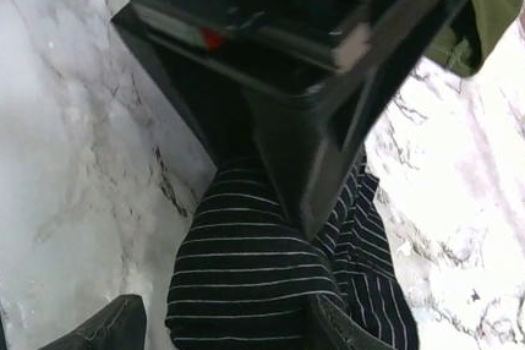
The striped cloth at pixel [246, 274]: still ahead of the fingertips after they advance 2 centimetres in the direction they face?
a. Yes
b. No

b

